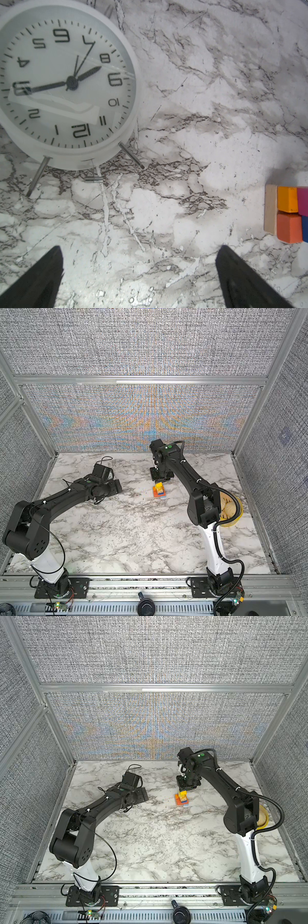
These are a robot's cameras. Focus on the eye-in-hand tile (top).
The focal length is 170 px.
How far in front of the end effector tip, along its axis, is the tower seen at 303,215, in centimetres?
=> 9.3
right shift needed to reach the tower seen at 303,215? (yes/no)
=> Yes.
